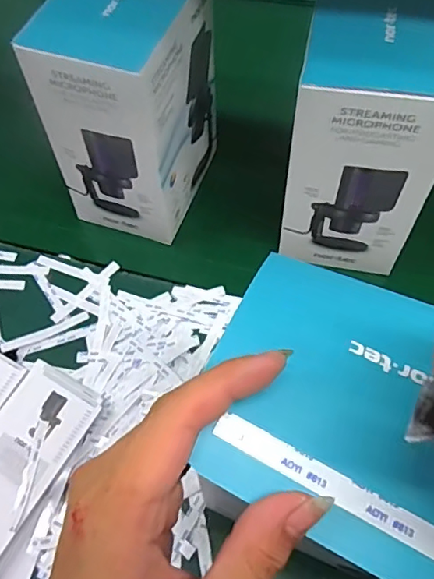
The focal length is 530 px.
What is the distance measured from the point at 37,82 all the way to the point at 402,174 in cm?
31.0

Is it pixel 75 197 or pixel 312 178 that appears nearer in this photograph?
pixel 312 178

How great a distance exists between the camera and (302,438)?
8.44 inches

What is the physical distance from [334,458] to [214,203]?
498 millimetres

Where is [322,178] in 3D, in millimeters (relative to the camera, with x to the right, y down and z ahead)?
(89, -95, 454)

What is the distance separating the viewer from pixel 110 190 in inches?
20.96

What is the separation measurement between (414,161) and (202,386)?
11.95 inches

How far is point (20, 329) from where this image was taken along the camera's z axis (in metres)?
0.538

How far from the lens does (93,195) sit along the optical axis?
1.825 ft

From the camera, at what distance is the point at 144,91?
40.6 centimetres

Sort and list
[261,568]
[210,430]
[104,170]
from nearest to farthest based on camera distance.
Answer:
[261,568] → [210,430] → [104,170]

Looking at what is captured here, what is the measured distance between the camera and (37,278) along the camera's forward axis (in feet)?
1.852

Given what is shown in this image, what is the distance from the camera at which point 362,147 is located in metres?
0.413

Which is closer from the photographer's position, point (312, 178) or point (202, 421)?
point (202, 421)

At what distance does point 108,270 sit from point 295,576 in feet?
1.081

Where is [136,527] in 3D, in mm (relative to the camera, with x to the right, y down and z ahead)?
(-26, 77, 177)

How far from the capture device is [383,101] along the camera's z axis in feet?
1.233

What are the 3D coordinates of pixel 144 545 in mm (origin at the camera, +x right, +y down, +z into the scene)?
(-24, 83, 177)

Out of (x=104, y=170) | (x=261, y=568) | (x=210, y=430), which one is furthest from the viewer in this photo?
(x=104, y=170)

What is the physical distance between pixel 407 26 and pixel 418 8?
0.022m

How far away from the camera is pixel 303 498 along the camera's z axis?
19.2 centimetres

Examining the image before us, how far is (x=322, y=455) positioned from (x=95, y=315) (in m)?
0.371

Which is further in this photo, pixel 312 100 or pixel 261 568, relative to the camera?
pixel 312 100
